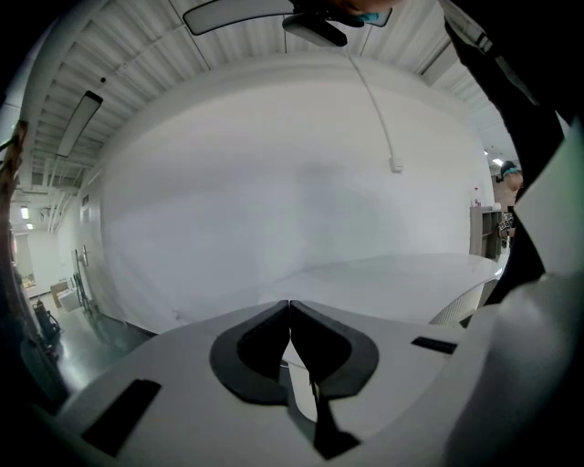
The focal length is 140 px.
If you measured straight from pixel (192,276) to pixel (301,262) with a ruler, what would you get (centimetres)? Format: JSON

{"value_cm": 71.0}

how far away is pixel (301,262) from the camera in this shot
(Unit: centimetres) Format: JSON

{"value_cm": 72.1}

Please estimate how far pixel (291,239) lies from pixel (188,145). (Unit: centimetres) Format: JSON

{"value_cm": 92.5}

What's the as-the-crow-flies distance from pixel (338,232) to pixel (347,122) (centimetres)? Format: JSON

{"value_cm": 65.9}

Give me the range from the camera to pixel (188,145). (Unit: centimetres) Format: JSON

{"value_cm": 69.7}

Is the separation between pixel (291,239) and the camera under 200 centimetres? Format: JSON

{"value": true}

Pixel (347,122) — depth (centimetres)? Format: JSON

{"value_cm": 65.1}

